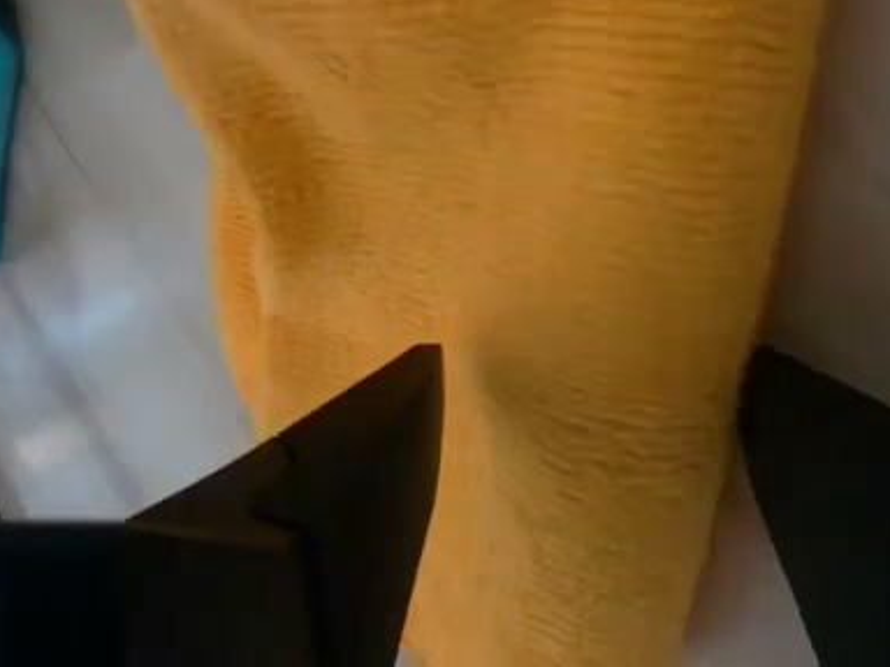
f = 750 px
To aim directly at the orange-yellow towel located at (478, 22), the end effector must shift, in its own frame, up.
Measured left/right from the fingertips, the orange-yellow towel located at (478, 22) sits 2 cm left.
